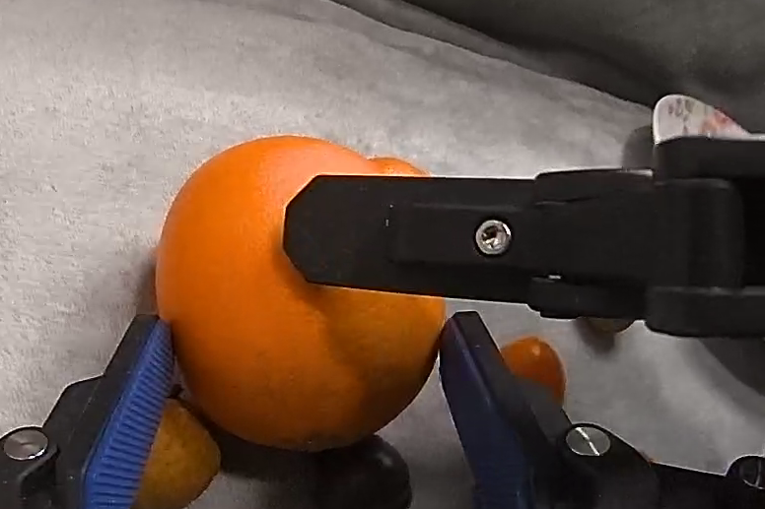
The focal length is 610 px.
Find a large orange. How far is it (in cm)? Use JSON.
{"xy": [283, 360], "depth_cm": 10.5}
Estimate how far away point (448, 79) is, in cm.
27.2
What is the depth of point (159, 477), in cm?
10.9
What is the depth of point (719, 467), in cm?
17.4
